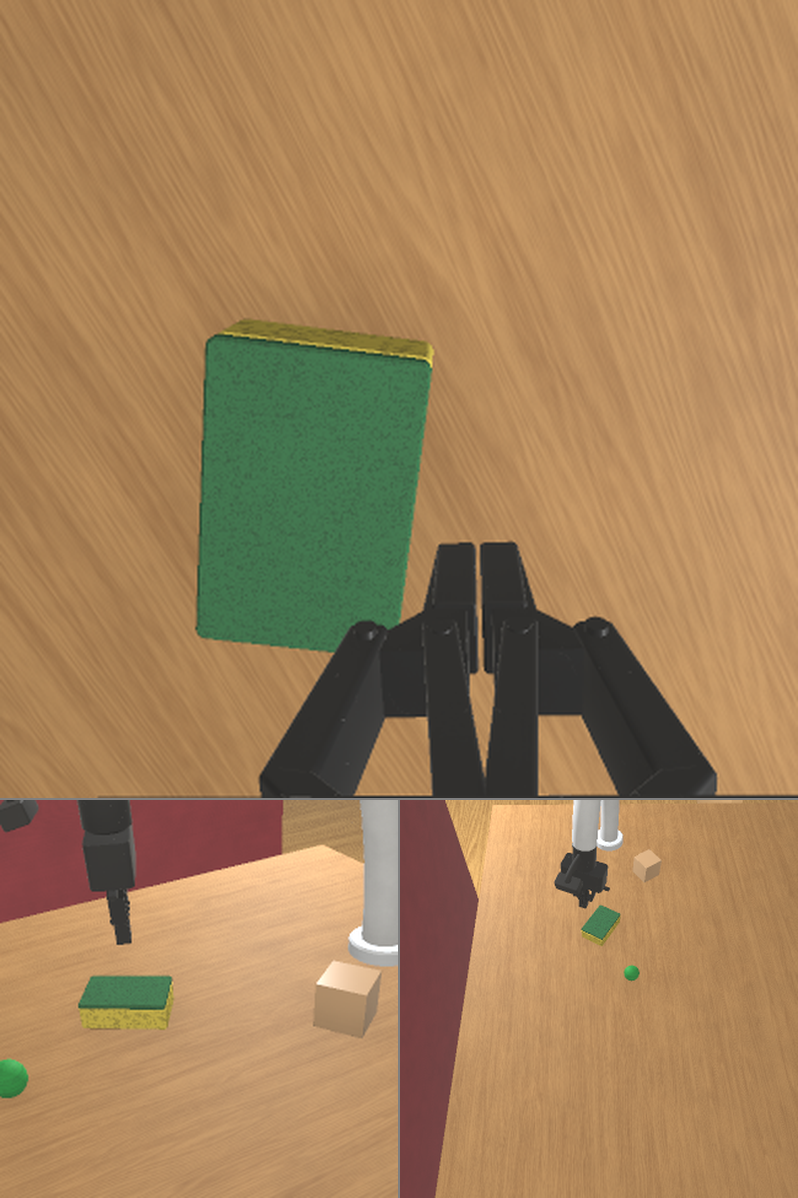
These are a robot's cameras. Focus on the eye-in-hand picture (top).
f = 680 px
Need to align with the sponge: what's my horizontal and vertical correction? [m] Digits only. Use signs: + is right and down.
-0.052, -0.009

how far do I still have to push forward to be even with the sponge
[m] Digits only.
0.038

